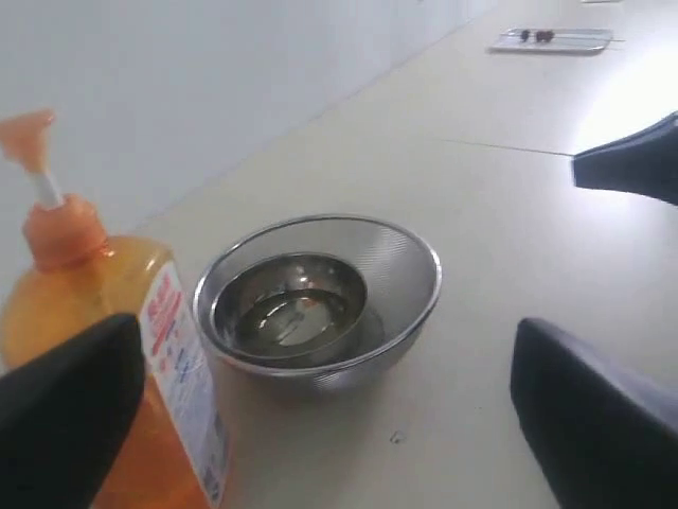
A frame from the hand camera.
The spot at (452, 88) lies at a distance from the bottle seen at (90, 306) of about 0.88 metres.
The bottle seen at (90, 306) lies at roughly 0.27 metres from the camera.
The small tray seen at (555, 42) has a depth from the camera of 1.16 metres.
